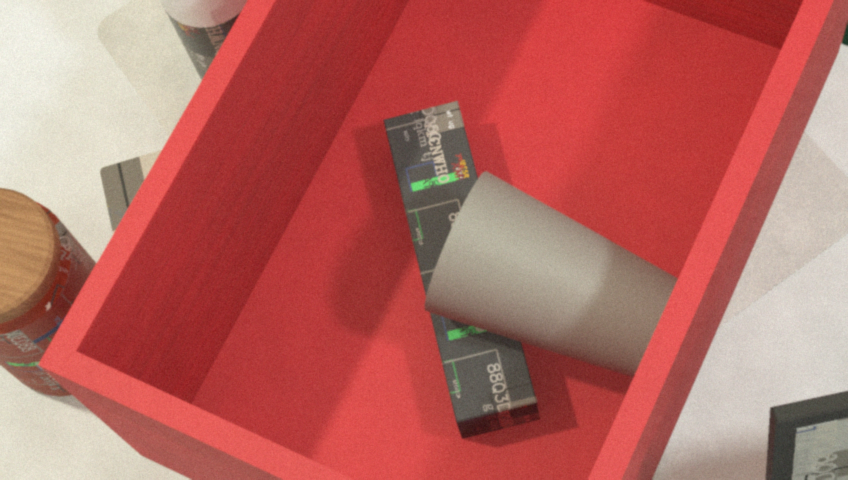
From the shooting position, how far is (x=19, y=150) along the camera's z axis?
955 mm

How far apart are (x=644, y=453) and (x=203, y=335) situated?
25.9cm

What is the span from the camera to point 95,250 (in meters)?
0.92

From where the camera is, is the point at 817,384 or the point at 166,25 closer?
the point at 817,384

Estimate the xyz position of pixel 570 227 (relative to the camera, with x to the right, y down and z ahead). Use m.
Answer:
(0.073, -0.006, 0.792)

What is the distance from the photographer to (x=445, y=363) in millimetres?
834

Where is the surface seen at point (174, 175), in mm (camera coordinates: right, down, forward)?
(-118, -30, 745)

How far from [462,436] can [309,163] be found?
182 mm

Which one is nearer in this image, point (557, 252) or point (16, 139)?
point (557, 252)

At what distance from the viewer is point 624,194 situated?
89.6cm

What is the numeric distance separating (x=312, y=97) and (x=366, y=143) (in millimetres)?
66

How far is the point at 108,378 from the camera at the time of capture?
711 millimetres

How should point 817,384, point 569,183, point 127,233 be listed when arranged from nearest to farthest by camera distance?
point 127,233
point 817,384
point 569,183

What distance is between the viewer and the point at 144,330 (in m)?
0.78

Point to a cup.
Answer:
(546,280)

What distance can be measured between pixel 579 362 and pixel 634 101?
161 mm

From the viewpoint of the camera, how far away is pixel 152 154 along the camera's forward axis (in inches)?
37.07

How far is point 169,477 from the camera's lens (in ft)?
2.85
